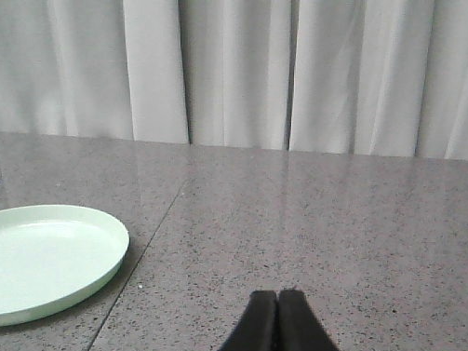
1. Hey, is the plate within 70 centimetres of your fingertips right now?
yes
